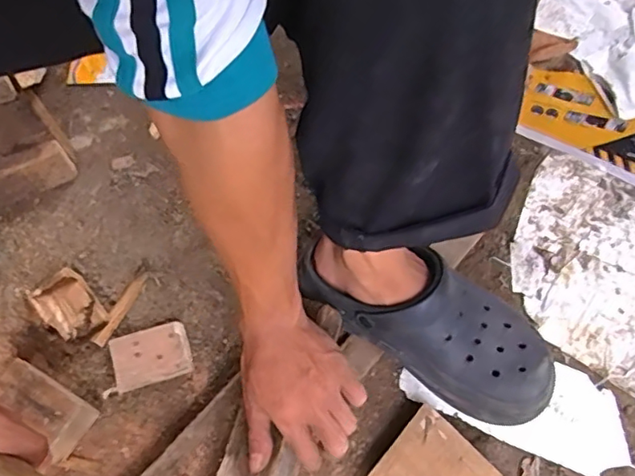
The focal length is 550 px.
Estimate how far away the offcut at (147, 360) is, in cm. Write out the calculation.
Edge pixels: (102, 393), (193, 365)
Physical span ≈ 10.4 cm
Span in pixels = √((193 - 102)² + (393 - 365)²) = 95 px
Distance = focal length · physical span / span in pixels = 550 · 10.4 / 95 = 60.2 cm
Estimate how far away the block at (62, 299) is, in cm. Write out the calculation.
Edge pixels: (49, 279), (88, 333)
Physical span ≈ 7.4 cm
Span in pixels = √((88 - 49)² + (333 - 279)²) = 67 px
Distance = focal length · physical span / span in pixels = 550 · 7.4 / 67 = 60.7 cm
